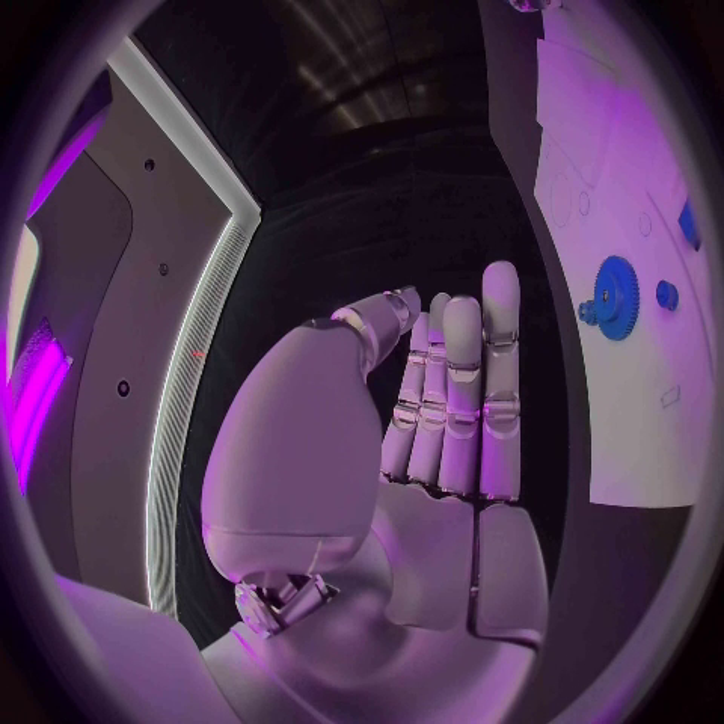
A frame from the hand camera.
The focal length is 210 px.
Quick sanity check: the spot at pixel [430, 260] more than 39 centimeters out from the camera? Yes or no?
yes
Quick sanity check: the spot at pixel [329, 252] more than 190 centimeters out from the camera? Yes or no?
no
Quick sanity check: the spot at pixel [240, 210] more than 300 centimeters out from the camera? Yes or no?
no
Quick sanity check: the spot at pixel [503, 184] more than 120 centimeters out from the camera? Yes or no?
no
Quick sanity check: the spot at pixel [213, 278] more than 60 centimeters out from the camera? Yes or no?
yes
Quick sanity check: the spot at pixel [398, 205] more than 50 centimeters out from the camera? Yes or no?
yes
